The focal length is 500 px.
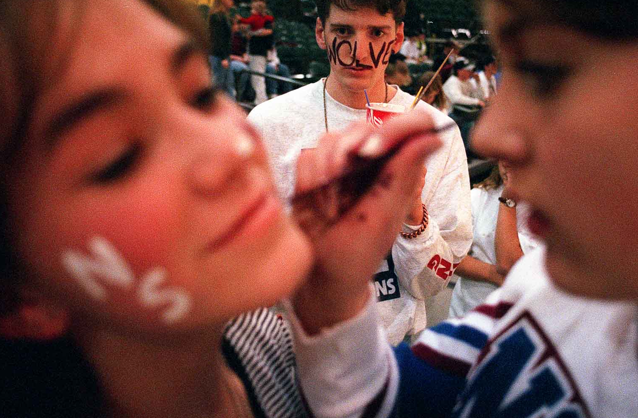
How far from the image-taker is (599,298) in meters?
0.46

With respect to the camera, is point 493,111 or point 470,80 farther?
point 470,80

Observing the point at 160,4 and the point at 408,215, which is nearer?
the point at 160,4

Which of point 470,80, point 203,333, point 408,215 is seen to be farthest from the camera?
point 470,80

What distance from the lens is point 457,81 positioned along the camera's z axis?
5.09 m

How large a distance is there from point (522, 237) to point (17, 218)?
1370mm

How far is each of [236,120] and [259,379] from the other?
408mm

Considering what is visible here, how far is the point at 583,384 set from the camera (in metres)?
0.57

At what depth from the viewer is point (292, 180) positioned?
1385 mm

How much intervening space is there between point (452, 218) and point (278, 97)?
653 millimetres

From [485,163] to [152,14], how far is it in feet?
8.80

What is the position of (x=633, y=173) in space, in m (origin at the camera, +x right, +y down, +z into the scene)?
(0.26, -0.03, 0.41)

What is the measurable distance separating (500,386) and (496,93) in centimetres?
36

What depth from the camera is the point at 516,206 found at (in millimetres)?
1489

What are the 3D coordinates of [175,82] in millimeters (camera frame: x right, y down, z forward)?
(-142, -125, 489)

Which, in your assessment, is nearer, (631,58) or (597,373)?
(631,58)

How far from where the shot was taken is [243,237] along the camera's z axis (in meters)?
0.48

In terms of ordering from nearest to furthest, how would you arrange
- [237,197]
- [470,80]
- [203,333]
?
[237,197], [203,333], [470,80]

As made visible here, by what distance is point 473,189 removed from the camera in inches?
72.8

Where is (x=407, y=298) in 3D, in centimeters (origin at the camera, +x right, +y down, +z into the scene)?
(24, 25, 136)

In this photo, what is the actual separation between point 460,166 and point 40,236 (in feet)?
3.85

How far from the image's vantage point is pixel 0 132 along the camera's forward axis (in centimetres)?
45

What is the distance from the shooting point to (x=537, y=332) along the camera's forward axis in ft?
2.05
